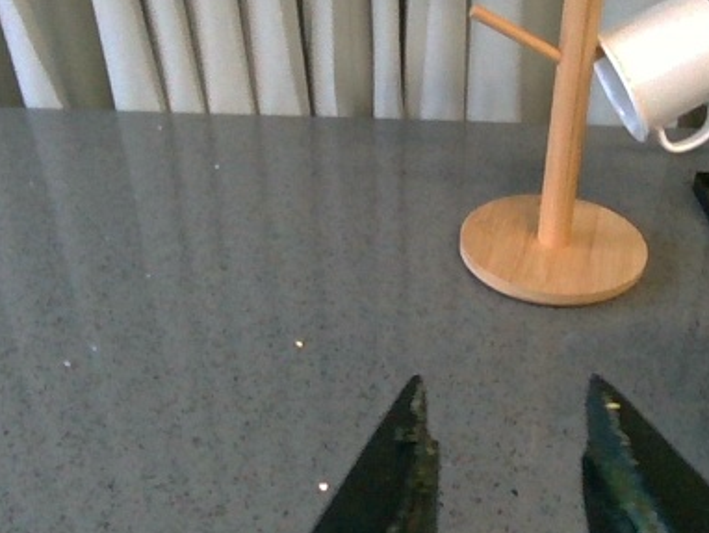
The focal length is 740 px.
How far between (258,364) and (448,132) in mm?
355

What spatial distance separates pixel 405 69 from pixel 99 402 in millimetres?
426

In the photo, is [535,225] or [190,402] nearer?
[190,402]

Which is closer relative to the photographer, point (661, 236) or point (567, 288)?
point (567, 288)

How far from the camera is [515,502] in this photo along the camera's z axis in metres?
0.337

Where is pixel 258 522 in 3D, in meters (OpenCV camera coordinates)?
(-0.041, 0.112, 0.335)

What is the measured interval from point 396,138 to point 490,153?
90 mm

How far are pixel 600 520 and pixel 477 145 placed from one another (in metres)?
0.605

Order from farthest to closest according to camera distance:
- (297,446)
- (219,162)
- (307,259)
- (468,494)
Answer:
(219,162)
(307,259)
(297,446)
(468,494)

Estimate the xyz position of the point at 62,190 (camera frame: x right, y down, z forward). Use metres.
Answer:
(-0.229, -0.061, 0.606)

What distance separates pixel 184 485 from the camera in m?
0.353

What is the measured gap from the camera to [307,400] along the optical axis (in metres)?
0.399

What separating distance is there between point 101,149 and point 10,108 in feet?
0.486

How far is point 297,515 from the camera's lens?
33.8cm

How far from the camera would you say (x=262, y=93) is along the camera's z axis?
71.6cm

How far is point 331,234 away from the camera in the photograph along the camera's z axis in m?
0.540

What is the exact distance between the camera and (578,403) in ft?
1.275

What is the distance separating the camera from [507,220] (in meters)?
0.527

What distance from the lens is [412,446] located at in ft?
0.268

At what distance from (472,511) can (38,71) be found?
0.601 m

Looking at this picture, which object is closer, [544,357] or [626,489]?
[626,489]

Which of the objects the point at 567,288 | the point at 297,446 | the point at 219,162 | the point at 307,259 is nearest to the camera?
the point at 297,446

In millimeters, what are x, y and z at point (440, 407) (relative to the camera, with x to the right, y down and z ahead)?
(46, 74, 389)
